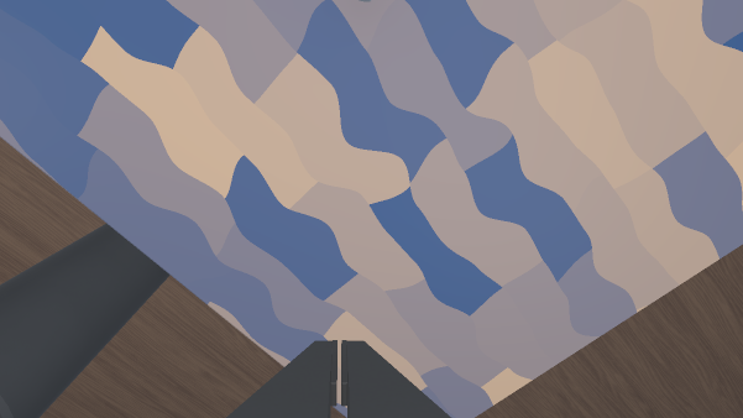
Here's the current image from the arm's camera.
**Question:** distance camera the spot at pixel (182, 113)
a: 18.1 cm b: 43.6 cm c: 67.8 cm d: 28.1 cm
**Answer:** a

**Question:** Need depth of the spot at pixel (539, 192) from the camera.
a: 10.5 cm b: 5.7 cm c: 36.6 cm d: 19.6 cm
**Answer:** d

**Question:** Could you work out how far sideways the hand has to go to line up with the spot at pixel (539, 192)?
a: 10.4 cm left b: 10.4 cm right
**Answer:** b

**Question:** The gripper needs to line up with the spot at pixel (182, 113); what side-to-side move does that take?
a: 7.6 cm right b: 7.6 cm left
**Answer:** b

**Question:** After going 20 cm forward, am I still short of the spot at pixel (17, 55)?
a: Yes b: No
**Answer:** b

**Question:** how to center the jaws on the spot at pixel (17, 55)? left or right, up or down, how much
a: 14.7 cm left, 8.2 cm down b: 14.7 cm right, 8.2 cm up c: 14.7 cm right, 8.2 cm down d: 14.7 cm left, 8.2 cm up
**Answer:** d

